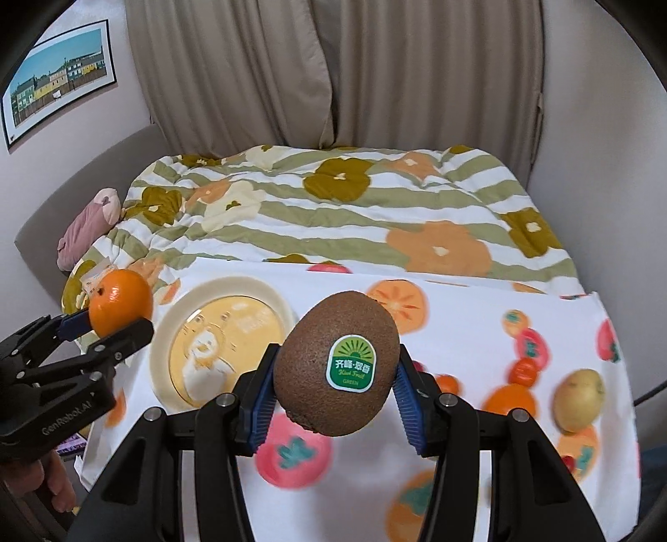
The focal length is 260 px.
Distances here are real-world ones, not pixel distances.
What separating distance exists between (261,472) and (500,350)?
29.5 cm

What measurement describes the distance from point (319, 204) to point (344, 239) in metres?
0.216

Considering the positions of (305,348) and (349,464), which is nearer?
(305,348)

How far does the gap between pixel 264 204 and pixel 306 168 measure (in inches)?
11.52

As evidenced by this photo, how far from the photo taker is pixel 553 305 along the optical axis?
0.278m

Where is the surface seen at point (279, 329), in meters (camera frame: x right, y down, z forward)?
(-0.063, 0.052, 0.292)

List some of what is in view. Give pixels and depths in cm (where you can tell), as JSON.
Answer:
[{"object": "brown kiwi", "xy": [337, 362], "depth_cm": 8.7}, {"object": "plate", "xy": [166, 333], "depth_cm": 28.6}, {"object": "potato", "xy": [579, 400]}, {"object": "fruit-print tablecloth", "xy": [458, 329], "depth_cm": 28.0}]

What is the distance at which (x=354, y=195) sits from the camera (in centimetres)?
78.9

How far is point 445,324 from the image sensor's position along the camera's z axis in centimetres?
28.7

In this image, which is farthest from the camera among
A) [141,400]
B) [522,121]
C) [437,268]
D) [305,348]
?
[522,121]

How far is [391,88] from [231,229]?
3.054ft

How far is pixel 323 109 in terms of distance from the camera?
0.891 metres

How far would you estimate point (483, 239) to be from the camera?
0.608 metres

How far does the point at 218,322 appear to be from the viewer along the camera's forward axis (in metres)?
0.309

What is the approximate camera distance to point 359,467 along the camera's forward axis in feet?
0.635

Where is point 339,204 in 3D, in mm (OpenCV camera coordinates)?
(18, -260, 801)

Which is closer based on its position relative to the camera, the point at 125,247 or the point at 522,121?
the point at 125,247

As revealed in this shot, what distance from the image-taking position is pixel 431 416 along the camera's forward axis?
0.231 ft
